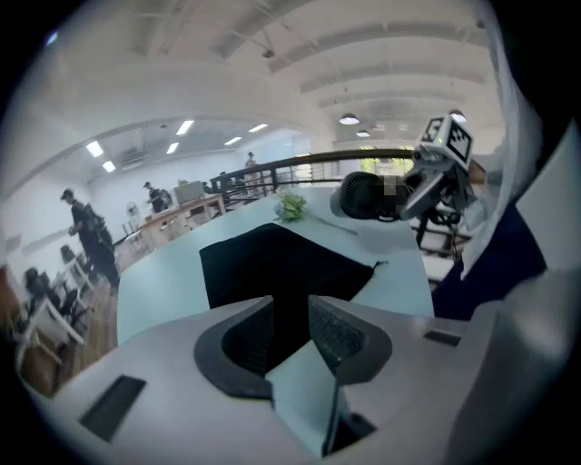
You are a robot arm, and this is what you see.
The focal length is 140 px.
Query: Checking: how far is point (364, 301) from my camera right now? Use a full sentence.
Result: The estimated depth of point (364, 301) from the camera is 16.9 centimetres.
Query: Between point (190, 203) and point (402, 224), how far is it? Use a full sentence.
Result: The Euclidean distance from point (402, 224) to point (190, 203) measures 211.0 centimetres.
Query: farther from camera: point (306, 192) or point (209, 269)? Use a full sentence.
Result: Depth comparison of point (306, 192) and point (209, 269): the farther is point (306, 192).
Query: From where this photo was taken, how far away is point (402, 224)? Use a full sentence.
Result: The distance between the lens and point (402, 224) is 33.8 centimetres.
Query: the depth at point (297, 103)? Use a full sentence.
Result: Measured from the camera, point (297, 103) is 346.7 centimetres away.
Query: Would you say point (199, 118) sits under 100 centimetres away from the camera? Yes or no?
Result: No
